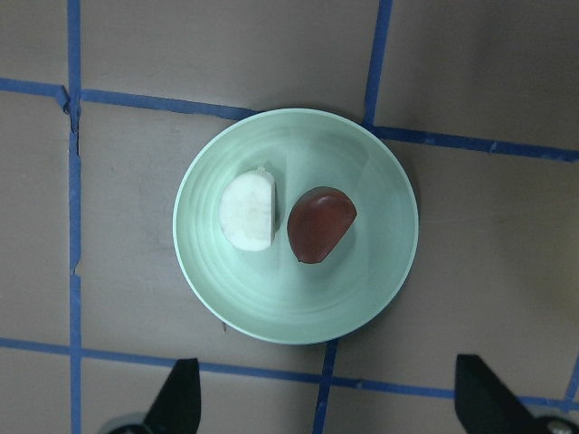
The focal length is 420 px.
the pale green plate at x=282, y=300 camera range (m) ... 0.380
true width of the pale green plate at x=282, y=300 (m) ... 0.199
